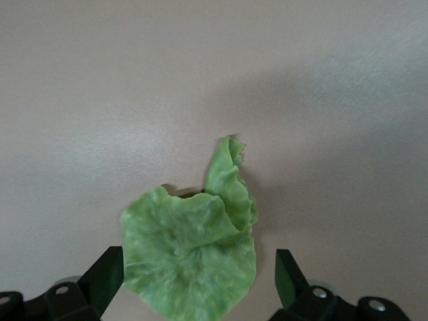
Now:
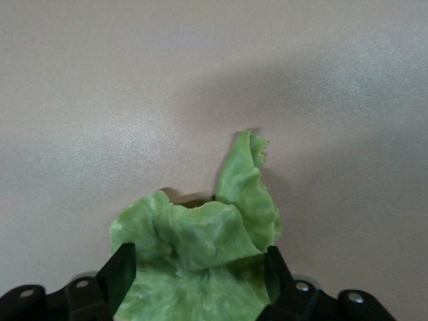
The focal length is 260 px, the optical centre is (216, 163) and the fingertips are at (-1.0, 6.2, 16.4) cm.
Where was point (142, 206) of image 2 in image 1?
[146, 199]
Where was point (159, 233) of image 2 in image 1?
[160, 219]
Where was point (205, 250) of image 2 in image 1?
[196, 231]
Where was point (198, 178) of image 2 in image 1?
[191, 175]
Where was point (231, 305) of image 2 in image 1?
[220, 278]
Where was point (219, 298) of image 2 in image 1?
[210, 273]
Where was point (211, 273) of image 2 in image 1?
[202, 250]
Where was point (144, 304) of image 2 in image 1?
[150, 280]
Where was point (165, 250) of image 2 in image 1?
[165, 233]
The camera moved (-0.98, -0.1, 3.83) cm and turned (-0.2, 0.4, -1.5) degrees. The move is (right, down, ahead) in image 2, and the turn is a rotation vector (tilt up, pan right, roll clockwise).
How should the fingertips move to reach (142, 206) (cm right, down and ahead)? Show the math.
Match in image 1: (146, 199)
Lens distortion: small, but the shift is too small to rely on once the turn is undone
Estimated depth ≈ 14.8 cm
Right of the camera = (x - centre x) · depth / focal length = (142 - 216) · 14.8 / 260 = -4.2 cm
Down from the camera = (y - centre y) · depth / focal length = (206 - 163) · 14.8 / 260 = 2.4 cm
From the fingertips = (right, down, depth) - fingertips = (-4.2, 2.4, 14.8) - (-1.0, 6.2, 16.4) = (-3.2, -3.8, -1.6) cm
Between the fingers? no
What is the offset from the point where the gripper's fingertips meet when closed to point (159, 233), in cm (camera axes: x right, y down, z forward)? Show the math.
Match in image 1: (160, 219)
Lens distortion: small
Without the rotation = (160, 219) rotated by (0.2, -0.4, 1.5) degrees = (157, 217)
Shift in y = 217 - 233 = -16 px
Pixels from centre = 217 - 163 = 54 px
Depth = (focal length · move down - pixels from centre · move ahead) / shift = (260 · (-0.1) - 54 · 3.83) / (-16) = (-26 - 206.82) / (-16) = -232.82 / (-16) = 14.6 cm
Right of the camera = (x - centre x) · depth / focal length = (159 - 216) · 14.6 / 260 = -3.2 cm
Down from the camera = (y - centre y) · depth / focal length = (233 - 163) · 14.6 / 260 = 3.9 cm
From the fingertips = (right, down, depth) - fingertips = (-3.2, 3.9, 14.6) - (-1.0, 6.2, 16.4) = (-2.2, -2.3, -1.8) cm
Between the fingers? no
